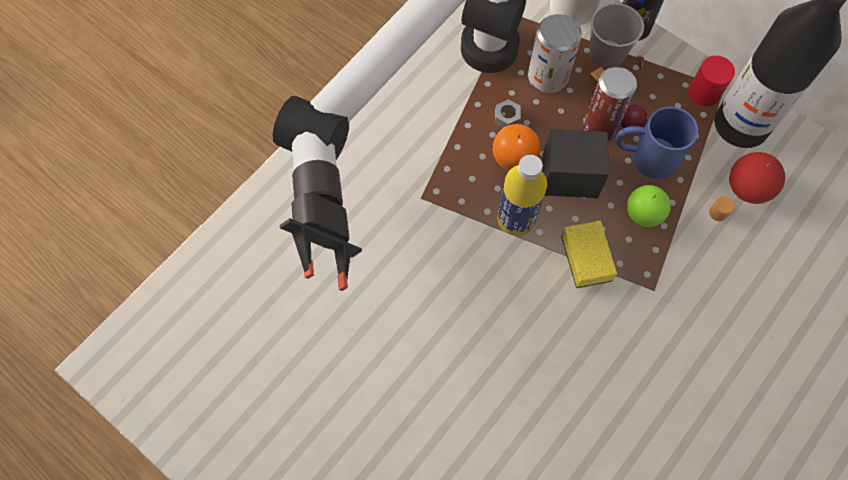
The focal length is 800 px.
Q: Give an estimate of the distance between the bottle located at [522, 196] and the sponge located at [588, 254]. Tell me briefly.
A: About 15.0 cm apart.
Q: How far off is the cylinder located at [711, 80] from the point at [601, 245]? Answer in a sentence.
A: It comes to 31.6 cm.
Q: What's the range from the camera to the sponge located at [588, 254]? Tell me briefly.
A: Roughly 114.3 cm.
Q: What's the depth to the bottle located at [522, 196]? Tell me briefly.
A: Roughly 107.0 cm.
